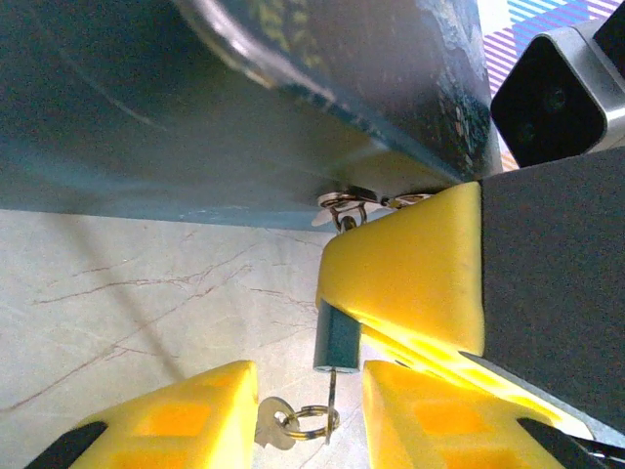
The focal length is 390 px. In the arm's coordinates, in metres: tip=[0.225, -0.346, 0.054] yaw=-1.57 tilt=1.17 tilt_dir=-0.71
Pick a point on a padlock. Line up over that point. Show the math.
Padlock: pixel (337, 338)
Spot straight below the gripper: (310, 380)
Gap right in the image ≈ 0.001 m
Gap up in the image ≈ 0.009 m
Image right, in the arm's axes = (cos(yaw), sin(yaw)) = (cos(-1.57), sin(-1.57)) = (0.001, -1.000)
Image up, in the arm's axes = (-sin(yaw), cos(yaw)) = (1.000, 0.001)
Move = gap right * image right + gap up * image up = 0.001 * (0.001, -1.000) + 0.009 * (1.000, 0.001) = (0.009, -0.001) m
Target = tip + move = (0.225, -0.346) + (0.009, -0.001) = (0.234, -0.347) m
Length of the move = sqrt(0.009^2 + (-0.001)^2) = 0.009 m
Lined up to begin with (within 0.02 m)? 0.009 < 0.02, so yes
